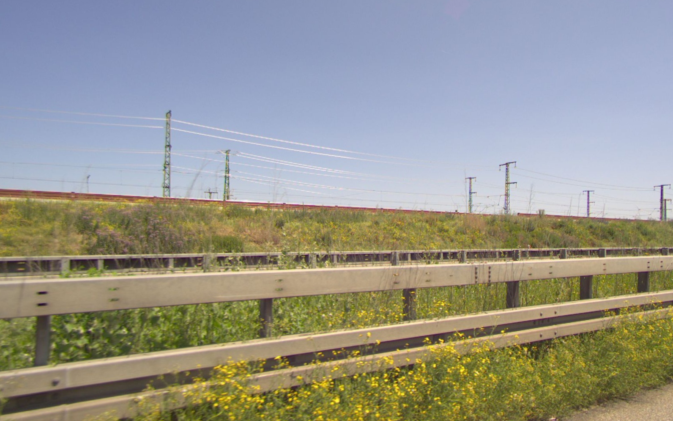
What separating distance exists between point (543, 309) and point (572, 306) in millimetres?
434

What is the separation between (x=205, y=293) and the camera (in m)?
2.68

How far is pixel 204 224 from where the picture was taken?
88.0ft

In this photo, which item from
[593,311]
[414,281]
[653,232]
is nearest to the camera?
[414,281]

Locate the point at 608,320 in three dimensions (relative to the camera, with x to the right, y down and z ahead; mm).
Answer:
(2767, 1072, 4059)

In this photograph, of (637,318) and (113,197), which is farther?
(113,197)

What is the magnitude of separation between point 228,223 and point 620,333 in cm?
2580

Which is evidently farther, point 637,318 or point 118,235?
point 118,235

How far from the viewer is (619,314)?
13.9 feet

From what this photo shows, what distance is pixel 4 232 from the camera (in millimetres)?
20957

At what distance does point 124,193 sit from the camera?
30.7m

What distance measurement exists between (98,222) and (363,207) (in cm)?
2230

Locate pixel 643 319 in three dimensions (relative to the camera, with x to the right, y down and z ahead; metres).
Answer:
(3.20, 1.09, 4.14)

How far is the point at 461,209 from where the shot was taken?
45495mm

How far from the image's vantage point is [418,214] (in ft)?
121

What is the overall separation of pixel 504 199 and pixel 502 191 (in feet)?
4.12

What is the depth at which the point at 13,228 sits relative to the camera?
21.7m

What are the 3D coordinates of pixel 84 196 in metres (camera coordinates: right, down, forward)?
(-17.15, -0.92, 29.55)

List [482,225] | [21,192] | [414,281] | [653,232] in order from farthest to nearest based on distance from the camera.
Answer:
[653,232], [482,225], [21,192], [414,281]

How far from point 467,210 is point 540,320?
43906mm

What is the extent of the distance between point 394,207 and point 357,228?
26.2ft

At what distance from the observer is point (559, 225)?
43308 mm

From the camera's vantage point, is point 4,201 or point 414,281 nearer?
point 414,281
